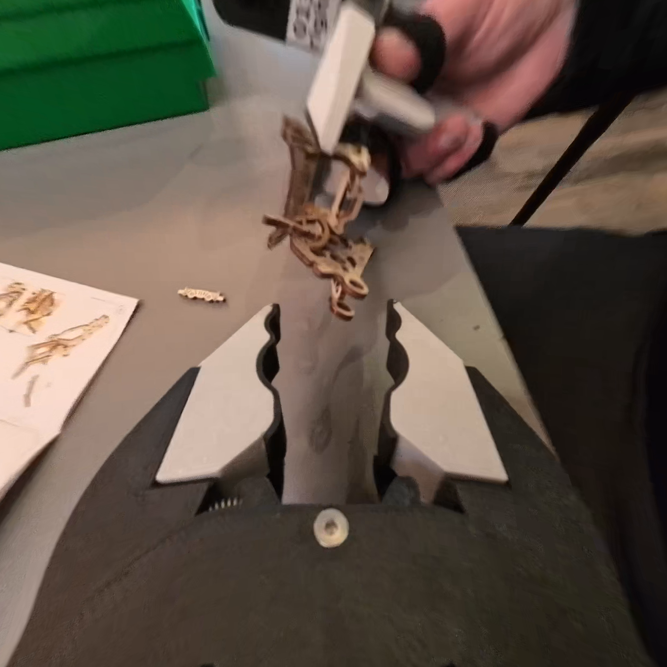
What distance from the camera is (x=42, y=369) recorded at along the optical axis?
0.171 m

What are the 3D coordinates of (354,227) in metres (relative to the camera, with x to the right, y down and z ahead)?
(0.016, -0.081, 0.214)

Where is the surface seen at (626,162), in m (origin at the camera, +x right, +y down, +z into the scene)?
(1.254, -0.731, 1.198)

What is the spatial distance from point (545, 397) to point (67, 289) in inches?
12.61

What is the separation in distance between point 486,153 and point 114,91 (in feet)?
0.998

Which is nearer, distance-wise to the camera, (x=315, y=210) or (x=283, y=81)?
(x=315, y=210)

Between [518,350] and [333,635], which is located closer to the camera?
[333,635]

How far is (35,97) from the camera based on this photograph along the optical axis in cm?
22.5

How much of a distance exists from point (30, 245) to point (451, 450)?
30.8 centimetres

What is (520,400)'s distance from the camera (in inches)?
6.44

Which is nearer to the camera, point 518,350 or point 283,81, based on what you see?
point 518,350

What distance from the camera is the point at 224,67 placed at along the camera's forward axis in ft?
0.969

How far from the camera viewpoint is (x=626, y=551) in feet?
0.445

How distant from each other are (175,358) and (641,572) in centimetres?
26.7

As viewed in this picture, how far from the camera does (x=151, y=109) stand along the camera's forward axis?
0.835 ft

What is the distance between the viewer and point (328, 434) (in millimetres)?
158

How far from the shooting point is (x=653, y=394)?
0.157 meters

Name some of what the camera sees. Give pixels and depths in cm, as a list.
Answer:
- instruction sheet (54, 324): 18.4 cm
- wooden model (317, 234): 13.1 cm
- green bin (90, 65): 21.6 cm
- grey table (144, 202): 22.6 cm
- small loose wooden strip (202, 294): 18.8 cm
